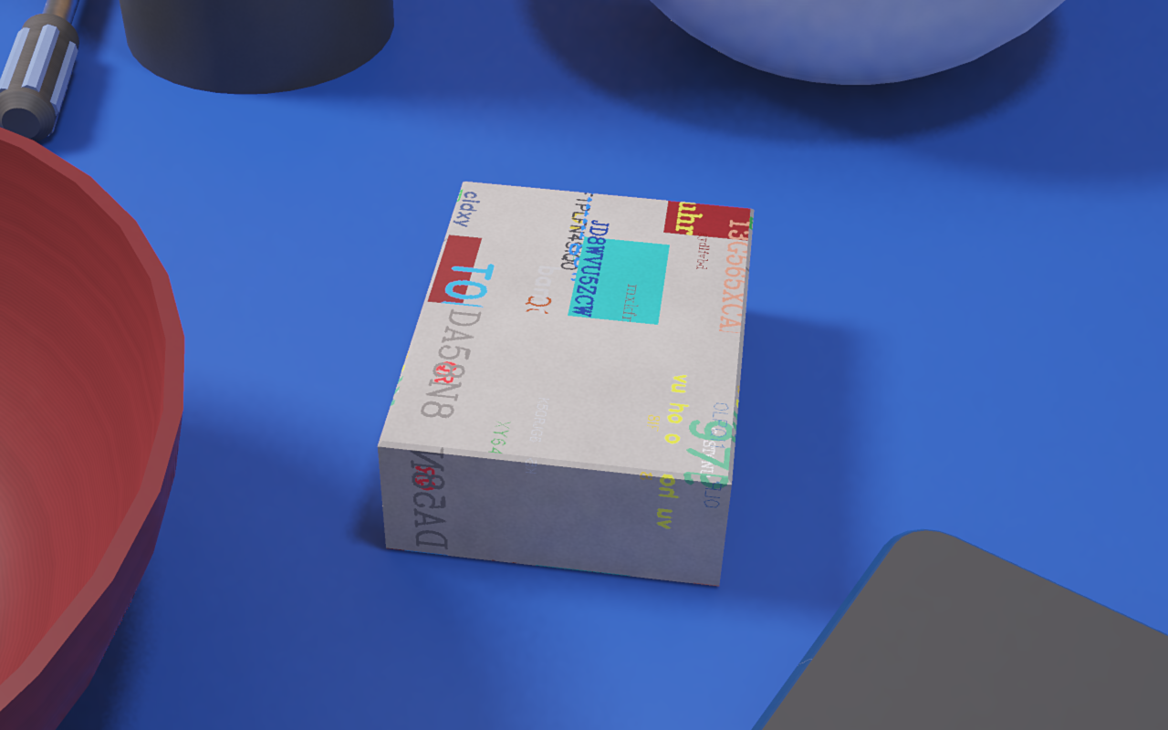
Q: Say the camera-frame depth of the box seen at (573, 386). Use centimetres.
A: 30.2
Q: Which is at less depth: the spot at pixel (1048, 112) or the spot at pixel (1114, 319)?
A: spot at pixel (1114, 319)
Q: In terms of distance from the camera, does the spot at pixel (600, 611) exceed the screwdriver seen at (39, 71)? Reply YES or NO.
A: NO
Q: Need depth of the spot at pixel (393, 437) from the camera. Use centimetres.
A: 29.0
